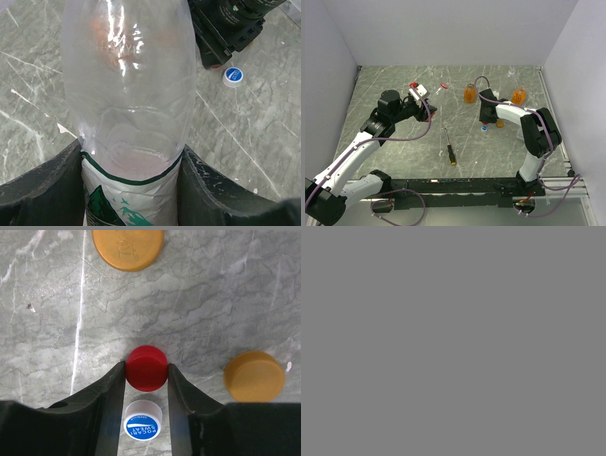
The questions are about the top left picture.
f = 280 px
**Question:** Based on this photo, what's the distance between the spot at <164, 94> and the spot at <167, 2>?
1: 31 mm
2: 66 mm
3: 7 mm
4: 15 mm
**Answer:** 1

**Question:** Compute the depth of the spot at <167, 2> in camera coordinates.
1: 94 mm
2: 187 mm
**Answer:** 1

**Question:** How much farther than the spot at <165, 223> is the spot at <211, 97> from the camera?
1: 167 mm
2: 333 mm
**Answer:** 2

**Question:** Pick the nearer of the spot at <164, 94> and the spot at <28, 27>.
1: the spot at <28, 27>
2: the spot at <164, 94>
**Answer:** 2

